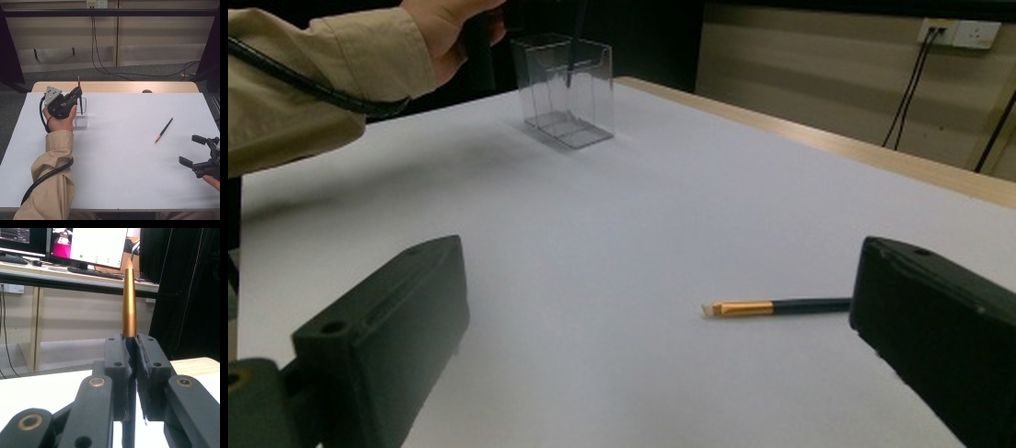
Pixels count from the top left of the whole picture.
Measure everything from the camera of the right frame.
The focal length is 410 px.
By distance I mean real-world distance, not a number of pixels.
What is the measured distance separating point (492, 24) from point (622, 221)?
236mm

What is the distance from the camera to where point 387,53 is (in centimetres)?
33.4

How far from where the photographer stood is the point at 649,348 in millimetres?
227

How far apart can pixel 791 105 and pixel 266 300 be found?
5.380 ft

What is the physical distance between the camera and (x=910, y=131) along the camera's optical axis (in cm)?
131.0

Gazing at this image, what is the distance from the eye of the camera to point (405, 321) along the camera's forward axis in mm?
67

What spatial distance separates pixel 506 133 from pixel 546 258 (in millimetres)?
265

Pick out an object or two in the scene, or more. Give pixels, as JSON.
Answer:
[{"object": "clear box", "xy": [565, 88]}]

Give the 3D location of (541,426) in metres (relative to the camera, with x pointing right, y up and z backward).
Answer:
(-0.038, -0.097, -0.193)

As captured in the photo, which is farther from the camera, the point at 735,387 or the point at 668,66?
the point at 668,66

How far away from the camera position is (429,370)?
0.246 ft

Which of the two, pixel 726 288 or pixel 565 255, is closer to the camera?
pixel 726 288

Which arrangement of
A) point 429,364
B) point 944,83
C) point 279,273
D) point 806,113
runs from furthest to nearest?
point 806,113, point 944,83, point 279,273, point 429,364

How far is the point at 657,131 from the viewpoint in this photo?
1.598 feet

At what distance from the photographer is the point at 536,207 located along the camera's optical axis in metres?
0.356

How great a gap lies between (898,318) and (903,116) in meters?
1.546

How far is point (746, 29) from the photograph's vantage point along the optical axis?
5.115 ft

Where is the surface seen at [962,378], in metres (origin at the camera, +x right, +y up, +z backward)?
(0.054, -0.024, -0.064)
